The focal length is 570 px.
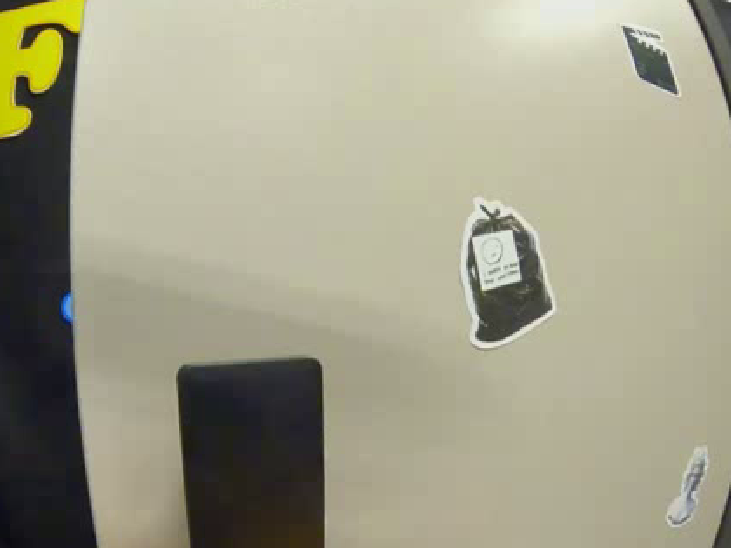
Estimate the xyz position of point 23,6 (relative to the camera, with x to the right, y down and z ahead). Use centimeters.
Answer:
(-52.5, -53.9, 72.2)

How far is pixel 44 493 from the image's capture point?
659 mm

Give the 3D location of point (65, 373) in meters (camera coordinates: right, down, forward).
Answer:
(-0.409, 0.148, 0.693)

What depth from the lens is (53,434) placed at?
675 millimetres

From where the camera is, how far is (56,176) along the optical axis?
0.711 metres

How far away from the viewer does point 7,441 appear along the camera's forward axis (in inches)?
26.02

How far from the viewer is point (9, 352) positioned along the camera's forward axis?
0.684 m

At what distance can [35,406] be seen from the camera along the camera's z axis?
26.65 inches

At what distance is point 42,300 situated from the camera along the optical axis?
0.700 meters

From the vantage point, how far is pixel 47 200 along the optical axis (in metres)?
0.708

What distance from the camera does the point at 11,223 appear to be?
2.301 ft
